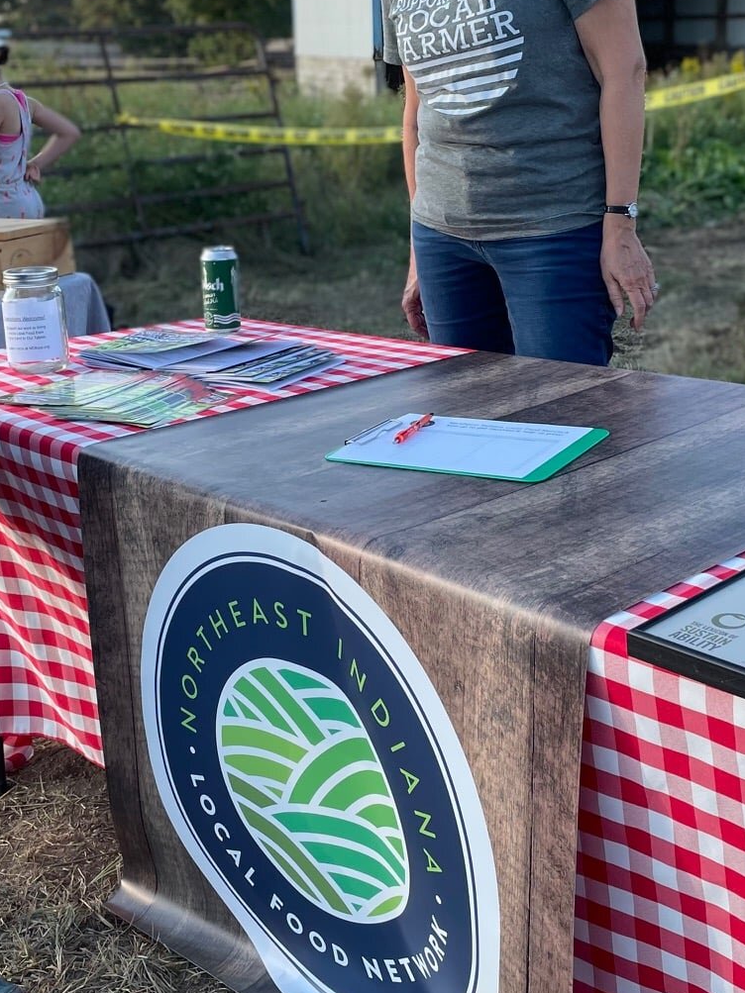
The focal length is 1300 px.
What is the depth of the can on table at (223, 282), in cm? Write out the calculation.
Edges: (218, 244), (222, 329)
Real size: about 17.3 cm
Apparent size = sqrt((222 - 218)^2 + (329 - 244)^2) = 85 px
Distance from the camera = focal length * real size / apparent size = 1300 * 17.3 / 85 = 264.6 cm
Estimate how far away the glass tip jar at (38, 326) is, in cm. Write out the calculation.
Edges: (28, 265), (39, 373)
Real size: about 19.9 cm
Apparent size = sqrt((39 - 28)^2 + (373 - 265)^2) = 109 px
Distance from the camera = focal length * real size / apparent size = 1300 * 19.9 / 109 = 237.3 cm
